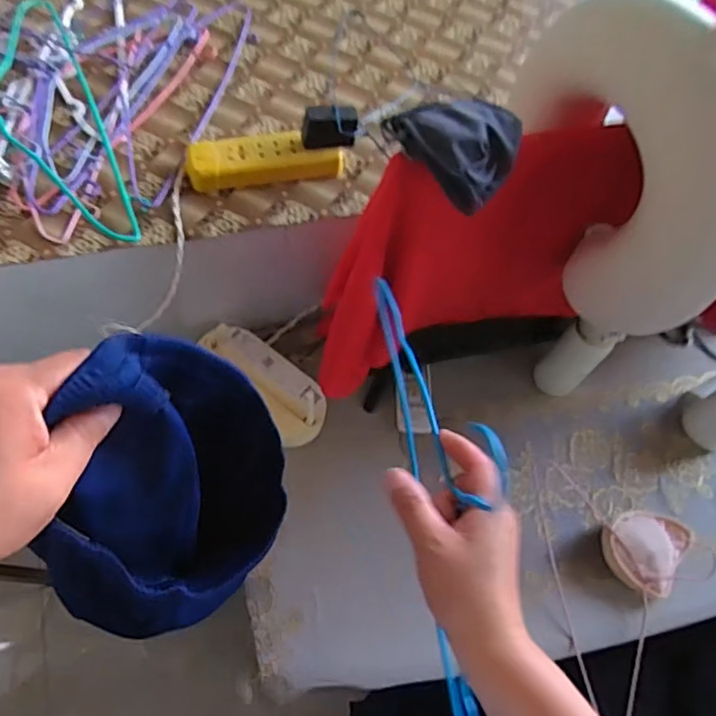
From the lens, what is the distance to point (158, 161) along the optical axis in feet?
2.733

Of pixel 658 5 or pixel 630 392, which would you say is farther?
pixel 630 392

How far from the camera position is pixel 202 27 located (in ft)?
3.118

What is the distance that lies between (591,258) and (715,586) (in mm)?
535

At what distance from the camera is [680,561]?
880 mm

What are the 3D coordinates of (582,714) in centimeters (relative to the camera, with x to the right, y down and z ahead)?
(11.8, 18.8, 31.2)

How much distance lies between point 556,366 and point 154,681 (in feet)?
6.357

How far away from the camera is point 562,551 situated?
854mm

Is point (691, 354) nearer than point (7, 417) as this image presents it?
No

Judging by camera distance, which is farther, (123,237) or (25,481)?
(123,237)

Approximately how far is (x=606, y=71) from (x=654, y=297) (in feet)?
0.691

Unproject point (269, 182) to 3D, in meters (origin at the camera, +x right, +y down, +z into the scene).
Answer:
(-0.119, -0.229, 0.813)

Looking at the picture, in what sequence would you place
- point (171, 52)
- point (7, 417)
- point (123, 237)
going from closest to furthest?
point (7, 417), point (123, 237), point (171, 52)

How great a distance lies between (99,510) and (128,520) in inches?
0.99

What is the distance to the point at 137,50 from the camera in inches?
36.00

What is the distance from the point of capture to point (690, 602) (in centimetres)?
86.2

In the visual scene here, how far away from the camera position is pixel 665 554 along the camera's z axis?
2.854 ft

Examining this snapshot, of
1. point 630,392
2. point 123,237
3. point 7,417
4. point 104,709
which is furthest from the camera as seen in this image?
point 104,709

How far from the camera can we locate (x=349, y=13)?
1038 millimetres

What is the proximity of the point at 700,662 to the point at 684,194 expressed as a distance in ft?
2.527

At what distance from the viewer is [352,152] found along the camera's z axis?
0.857m

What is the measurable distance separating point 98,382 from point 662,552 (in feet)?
2.810

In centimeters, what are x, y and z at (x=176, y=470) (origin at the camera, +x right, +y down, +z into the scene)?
(-10.1, 6.2, 32.3)
